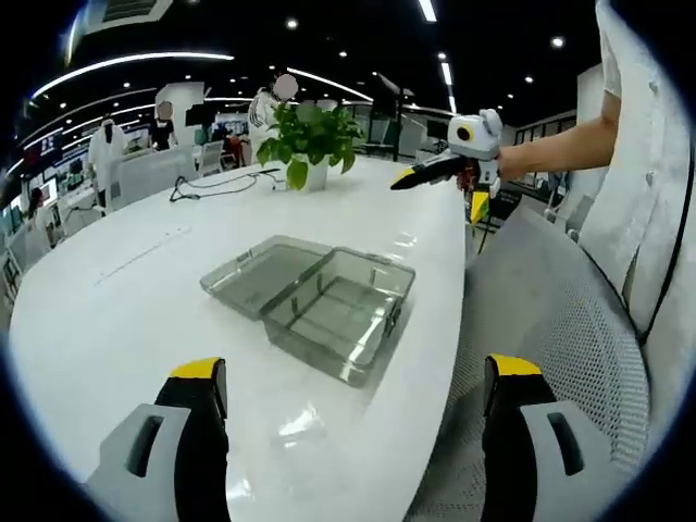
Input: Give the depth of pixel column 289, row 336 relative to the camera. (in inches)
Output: about 7.4 inches
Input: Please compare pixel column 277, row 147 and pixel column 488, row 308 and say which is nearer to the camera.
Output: pixel column 488, row 308
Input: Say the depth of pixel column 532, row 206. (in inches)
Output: about 83.5 inches
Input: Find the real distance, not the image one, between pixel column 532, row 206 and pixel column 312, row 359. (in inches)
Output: about 120.0 inches
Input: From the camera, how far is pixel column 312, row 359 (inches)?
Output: about 8.0 inches
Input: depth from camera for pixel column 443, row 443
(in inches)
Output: about 5.8 inches
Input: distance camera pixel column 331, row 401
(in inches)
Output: about 6.9 inches
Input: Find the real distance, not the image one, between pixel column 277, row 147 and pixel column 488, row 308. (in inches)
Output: about 26.8 inches
